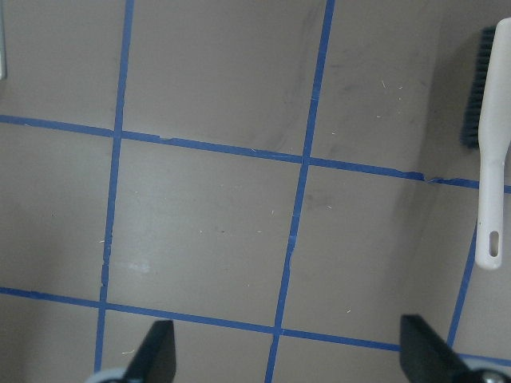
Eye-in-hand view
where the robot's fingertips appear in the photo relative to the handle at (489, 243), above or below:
Below.
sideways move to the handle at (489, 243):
23.6 centimeters to the right.
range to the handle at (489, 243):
39.8 centimeters.
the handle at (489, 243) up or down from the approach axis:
Down.
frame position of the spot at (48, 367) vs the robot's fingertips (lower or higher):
Lower.
